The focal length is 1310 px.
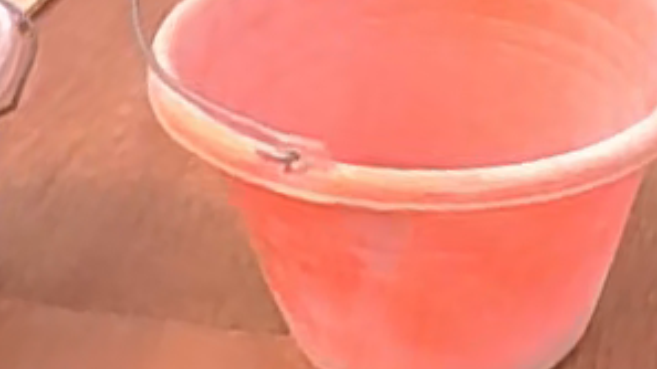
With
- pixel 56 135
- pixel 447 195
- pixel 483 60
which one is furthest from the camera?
pixel 56 135

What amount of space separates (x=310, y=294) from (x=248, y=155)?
0.10 m

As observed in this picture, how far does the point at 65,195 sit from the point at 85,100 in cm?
10.8

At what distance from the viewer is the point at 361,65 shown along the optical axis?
0.73 metres

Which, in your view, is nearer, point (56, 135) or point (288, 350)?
point (288, 350)

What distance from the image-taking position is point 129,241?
0.78 m

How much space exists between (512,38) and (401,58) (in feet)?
0.21

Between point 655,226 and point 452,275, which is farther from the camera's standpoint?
point 655,226

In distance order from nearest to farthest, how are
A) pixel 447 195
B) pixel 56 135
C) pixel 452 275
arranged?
pixel 447 195 < pixel 452 275 < pixel 56 135

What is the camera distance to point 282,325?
67.9 centimetres

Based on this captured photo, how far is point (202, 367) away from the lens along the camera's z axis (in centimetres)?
67.2

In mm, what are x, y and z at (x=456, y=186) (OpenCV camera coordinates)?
(49, 1, 506)

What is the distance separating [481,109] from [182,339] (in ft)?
0.67

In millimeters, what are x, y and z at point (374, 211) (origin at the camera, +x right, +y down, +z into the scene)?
(18, 11, 521)

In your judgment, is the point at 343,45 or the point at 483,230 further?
the point at 343,45

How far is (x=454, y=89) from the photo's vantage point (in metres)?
0.73

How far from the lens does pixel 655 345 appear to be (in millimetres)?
655

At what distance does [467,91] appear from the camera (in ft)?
2.39

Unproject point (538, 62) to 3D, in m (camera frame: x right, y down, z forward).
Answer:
(0.114, -0.066, 0.704)

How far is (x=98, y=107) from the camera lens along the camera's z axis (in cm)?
90.9

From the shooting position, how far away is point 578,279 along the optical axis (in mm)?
610

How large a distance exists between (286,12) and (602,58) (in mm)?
171

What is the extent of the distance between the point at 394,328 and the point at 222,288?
13.9cm
